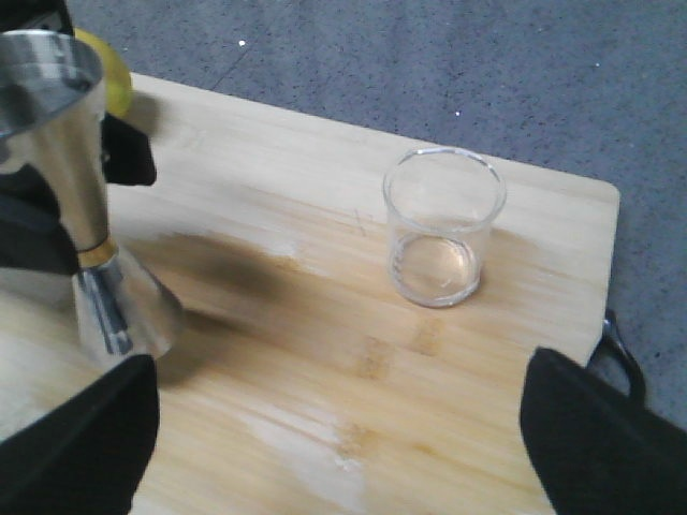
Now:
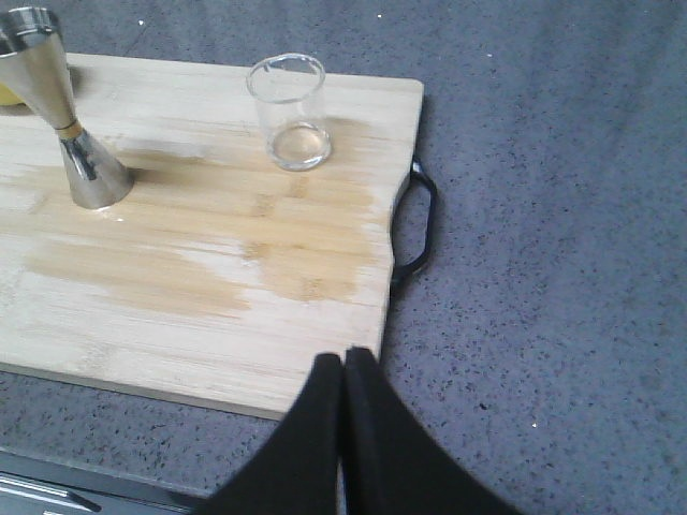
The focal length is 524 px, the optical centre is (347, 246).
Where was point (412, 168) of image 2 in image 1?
[605, 334]
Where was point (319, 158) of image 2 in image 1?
[462, 293]
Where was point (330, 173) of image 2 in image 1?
[477, 320]
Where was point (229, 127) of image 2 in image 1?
[337, 215]
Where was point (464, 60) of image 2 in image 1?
[667, 154]
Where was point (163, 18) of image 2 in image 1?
[270, 42]
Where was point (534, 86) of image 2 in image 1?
out of view
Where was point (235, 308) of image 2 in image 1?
out of view
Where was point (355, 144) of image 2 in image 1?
[516, 274]
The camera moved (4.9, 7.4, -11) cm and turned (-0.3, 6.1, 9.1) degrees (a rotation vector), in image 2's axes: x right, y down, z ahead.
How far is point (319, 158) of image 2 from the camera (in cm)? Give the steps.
Match in image 1: (462, 293)
Lens distortion: small
Corrected for the turn = (462, 293) rotated by (0.3, -6.1, -9.1) degrees = (410, 275)
Disparity in y = 275 - 158 = 117 px
Pixels from centre = 275 - 246 = 29 px
Depth = (focal length · move down - pixels from centre · move ahead) / disparity = (524 · 7.4 - 29 · (-11)) / 117 = (3877.6 - (-319)) / 117 = 4196.6 / 117 = 35.9 cm
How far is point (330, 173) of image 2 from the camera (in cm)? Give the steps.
Match in image 1: (477, 320)
Lens distortion: small
Corrected for the turn = (477, 320) rotated by (0.3, -6.1, -9.1) degrees = (429, 299)
Disparity in y = 299 - 173 = 126 px
Pixels from centre = 299 - 246 = 53 px
Depth = (focal length · move down - pixels from centre · move ahead) / disparity = (524 · 7.4 - 53 · (-11)) / 126 = (3877.6 - (-583)) / 126 = 4460.6 / 126 = 35.4 cm
